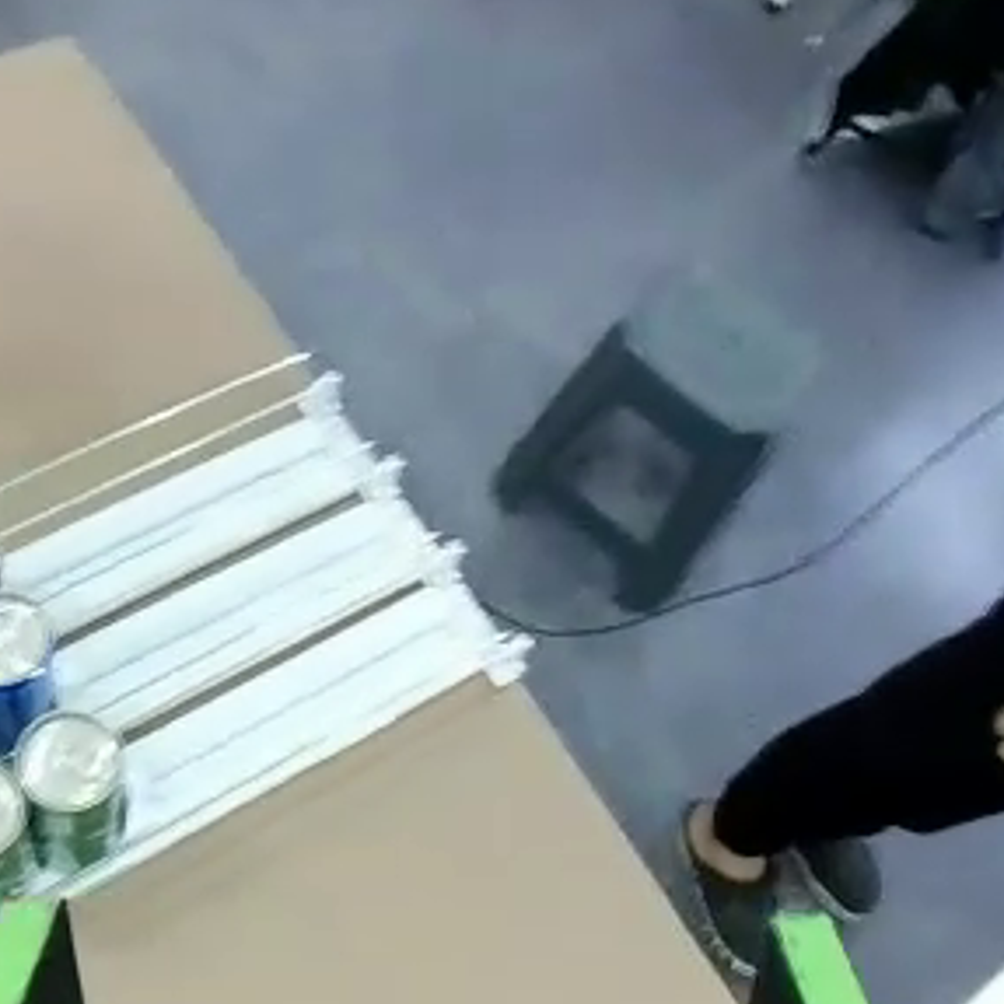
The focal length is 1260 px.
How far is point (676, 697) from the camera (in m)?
1.867
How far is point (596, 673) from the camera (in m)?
1.855
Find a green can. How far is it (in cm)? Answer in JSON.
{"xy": [71, 753], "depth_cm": 59.2}
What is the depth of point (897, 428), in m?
2.195
